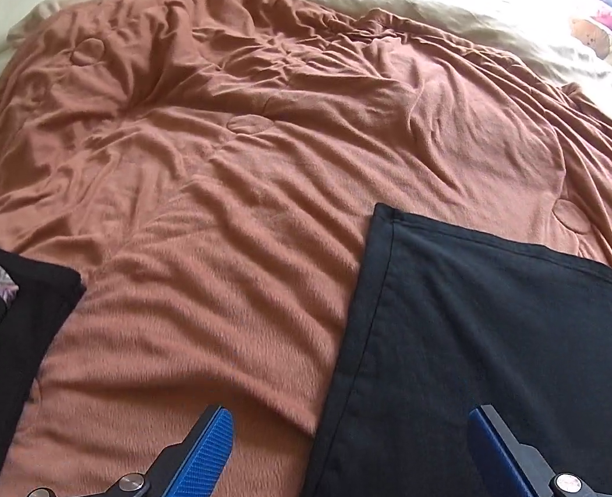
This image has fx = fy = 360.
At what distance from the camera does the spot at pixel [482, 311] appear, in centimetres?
22.9 centimeters.
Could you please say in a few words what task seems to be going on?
Handling or folding dark cloth items
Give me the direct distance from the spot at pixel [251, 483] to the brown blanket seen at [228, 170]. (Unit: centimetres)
27.5 centimeters.
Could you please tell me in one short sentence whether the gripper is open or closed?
The gripper is open.
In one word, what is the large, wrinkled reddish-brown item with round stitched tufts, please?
Blanket
